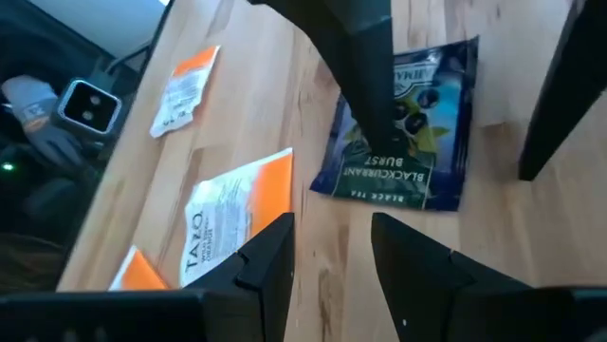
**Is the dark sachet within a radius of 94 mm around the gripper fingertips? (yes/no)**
yes

